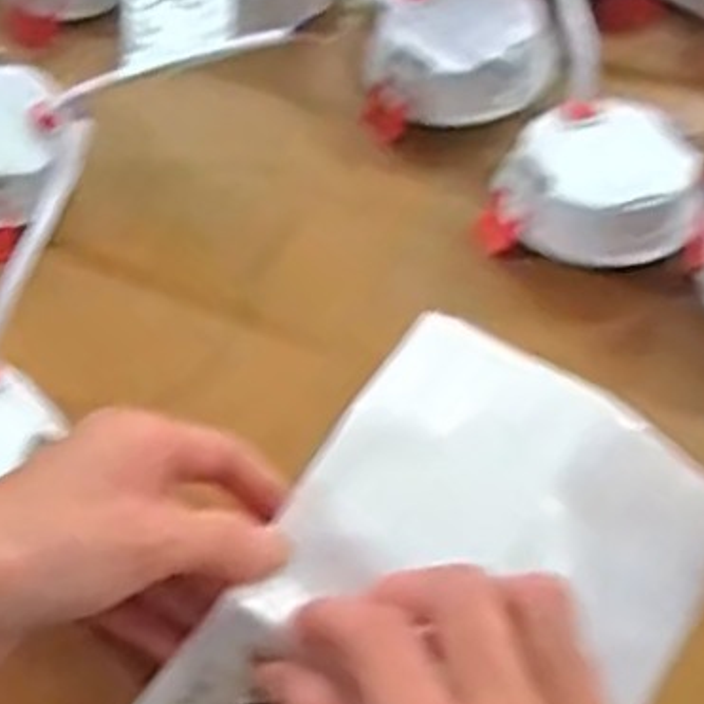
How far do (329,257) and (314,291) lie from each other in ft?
0.053

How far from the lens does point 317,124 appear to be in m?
0.479

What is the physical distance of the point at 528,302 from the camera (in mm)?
450

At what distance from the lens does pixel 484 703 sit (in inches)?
11.95

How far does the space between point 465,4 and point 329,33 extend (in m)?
0.059

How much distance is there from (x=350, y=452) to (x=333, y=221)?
11.2 cm

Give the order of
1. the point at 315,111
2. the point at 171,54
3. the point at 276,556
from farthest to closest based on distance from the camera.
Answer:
the point at 315,111 → the point at 171,54 → the point at 276,556

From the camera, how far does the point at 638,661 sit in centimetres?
39.0

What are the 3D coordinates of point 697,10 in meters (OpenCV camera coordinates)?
(0.140, -0.140, 0.504)

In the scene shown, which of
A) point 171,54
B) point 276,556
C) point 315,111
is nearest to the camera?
point 276,556

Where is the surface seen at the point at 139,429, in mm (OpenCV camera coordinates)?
(-64, 23, 352)

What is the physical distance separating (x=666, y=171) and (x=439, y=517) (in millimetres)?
156

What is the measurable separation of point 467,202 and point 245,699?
0.695 feet

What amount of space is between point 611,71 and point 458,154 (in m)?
0.075

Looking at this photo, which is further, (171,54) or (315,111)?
(315,111)

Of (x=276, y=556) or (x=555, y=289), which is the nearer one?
(x=276, y=556)

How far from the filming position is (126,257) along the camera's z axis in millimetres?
439

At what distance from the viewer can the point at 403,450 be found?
386mm

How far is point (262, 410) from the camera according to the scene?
42.6 centimetres

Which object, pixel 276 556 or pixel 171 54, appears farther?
pixel 171 54

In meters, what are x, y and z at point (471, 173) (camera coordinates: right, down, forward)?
(0.046, -0.070, 0.473)

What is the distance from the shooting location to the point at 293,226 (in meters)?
0.459

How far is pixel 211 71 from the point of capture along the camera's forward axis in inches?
18.85
